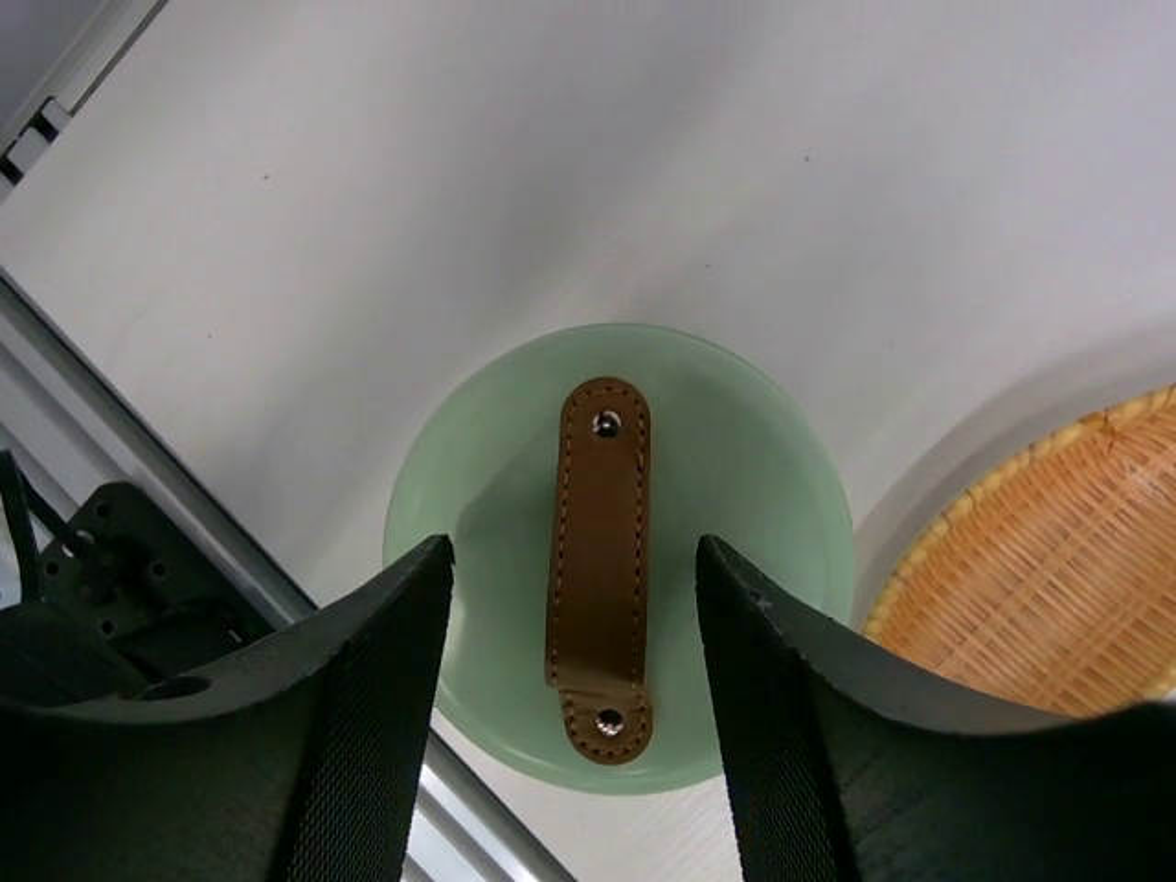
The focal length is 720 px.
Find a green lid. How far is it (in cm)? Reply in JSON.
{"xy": [745, 473], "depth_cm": 15.4}
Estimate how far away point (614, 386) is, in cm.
14.8
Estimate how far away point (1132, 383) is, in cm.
29.4
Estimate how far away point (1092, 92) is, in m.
0.289
